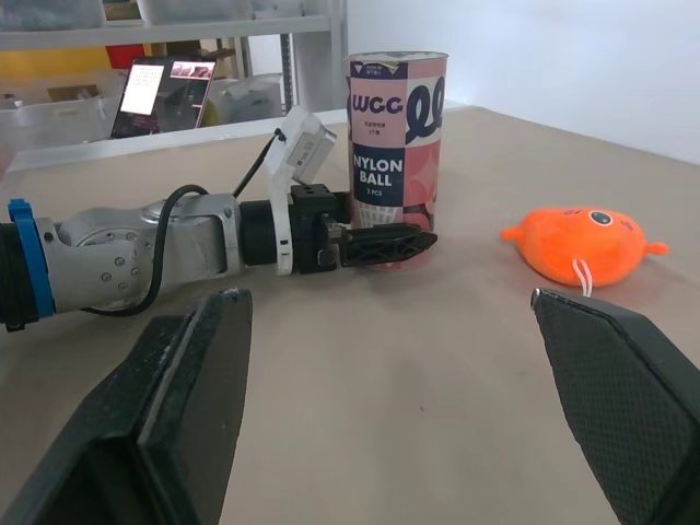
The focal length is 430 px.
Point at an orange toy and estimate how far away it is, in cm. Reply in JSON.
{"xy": [586, 246], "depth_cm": 29.3}
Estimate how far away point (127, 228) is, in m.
0.266
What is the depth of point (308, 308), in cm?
30.2
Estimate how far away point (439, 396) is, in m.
0.228
